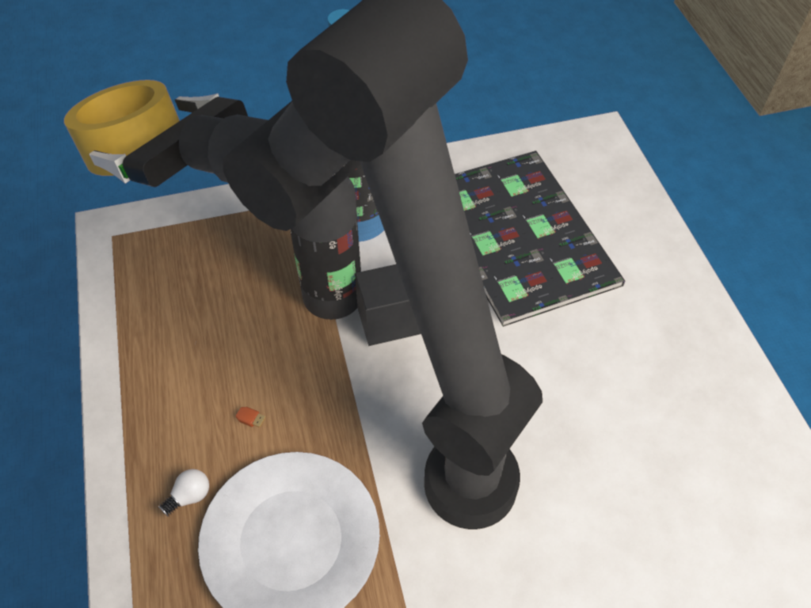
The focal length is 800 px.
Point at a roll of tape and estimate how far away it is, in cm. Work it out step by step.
Location: (123, 128)
Endpoints: (78, 148), (170, 100)
Size in pixels = √((170 − 78)² + (148 − 100)²) = 104 px
Real size ≈ 9.5 cm
Depth = focal length × real size / size in pixels = 800 × 9.5 / 104 = 73.1 cm
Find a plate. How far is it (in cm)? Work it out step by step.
Location: (289, 535)
Endpoints: (200, 530), (378, 530)
Size in pixels = 378 − 200 = 178 px
Real size ≈ 18.3 cm
Depth = focal length × real size / size in pixels = 800 × 18.3 / 178 = 82.2 cm
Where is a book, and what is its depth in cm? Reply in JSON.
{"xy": [531, 240], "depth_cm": 104.3}
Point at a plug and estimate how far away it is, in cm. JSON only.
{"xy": [249, 417], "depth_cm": 89.8}
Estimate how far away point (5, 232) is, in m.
2.270
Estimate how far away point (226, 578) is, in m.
0.795
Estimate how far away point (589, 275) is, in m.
1.010
